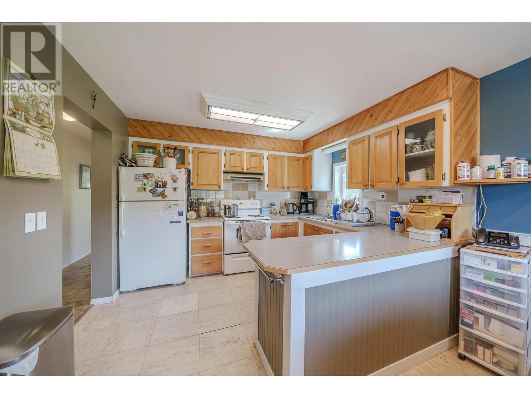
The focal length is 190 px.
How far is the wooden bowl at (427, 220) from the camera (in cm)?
164.5
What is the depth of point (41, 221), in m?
1.165
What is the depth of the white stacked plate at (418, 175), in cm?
190.8
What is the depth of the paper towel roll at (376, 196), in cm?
277.3
